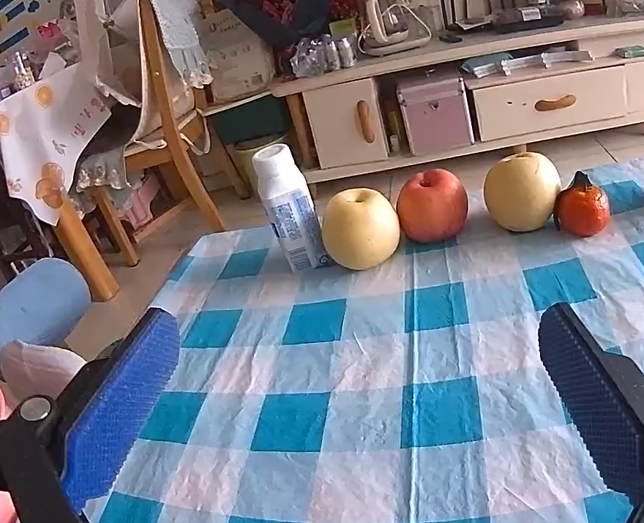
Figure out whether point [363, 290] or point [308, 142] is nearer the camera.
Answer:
Point [363, 290]
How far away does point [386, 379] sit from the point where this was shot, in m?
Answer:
0.34 m
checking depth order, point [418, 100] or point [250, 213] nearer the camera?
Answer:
Point [418, 100]
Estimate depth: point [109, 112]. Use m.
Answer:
1.31 m
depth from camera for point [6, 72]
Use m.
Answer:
1.18 m
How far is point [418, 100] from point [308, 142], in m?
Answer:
0.42 m
